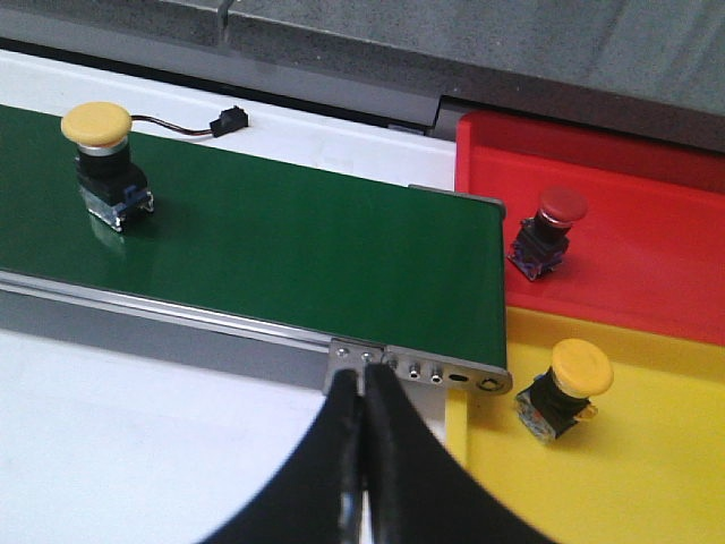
| 3D dist the spot at (410, 520) to the spot at (35, 423) | 365 mm. |
| 3D dist the spot at (373, 526) to the spot at (560, 372) | 273 mm. |
| 3D dist the spot at (485, 141) to the spot at (583, 468) | 344 mm. |
| distance from camera to the spot at (410, 520) | 64 mm. |
| camera-to-spot at (583, 468) distance | 376 mm. |
| which nearer the spot at (373, 526) vs the spot at (560, 372) | The spot at (373, 526). |
